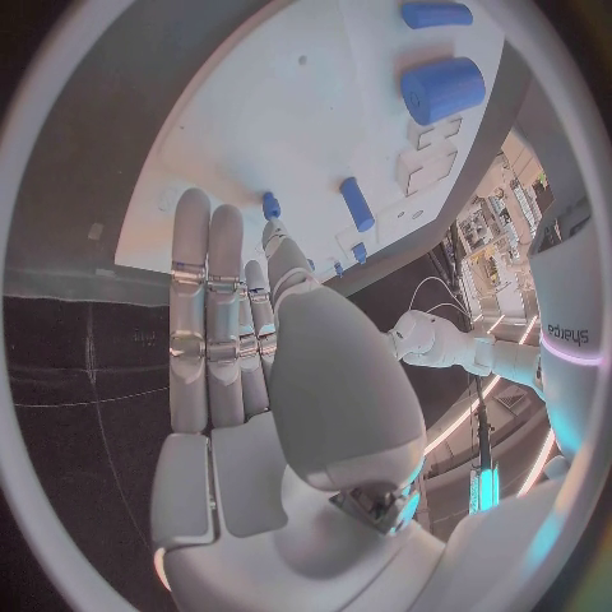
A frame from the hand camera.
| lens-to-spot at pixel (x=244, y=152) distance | 9.7 cm |
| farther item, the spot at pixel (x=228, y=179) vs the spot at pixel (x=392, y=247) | the spot at pixel (x=392, y=247) |
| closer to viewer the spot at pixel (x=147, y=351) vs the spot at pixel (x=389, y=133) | the spot at pixel (x=389, y=133) |
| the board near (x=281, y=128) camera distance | 9.0 cm |
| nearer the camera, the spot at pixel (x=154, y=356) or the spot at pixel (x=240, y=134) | the spot at pixel (x=240, y=134) |
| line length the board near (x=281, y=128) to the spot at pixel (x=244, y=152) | 2.8 cm |
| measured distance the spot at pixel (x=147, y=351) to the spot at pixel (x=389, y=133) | 86.6 cm |
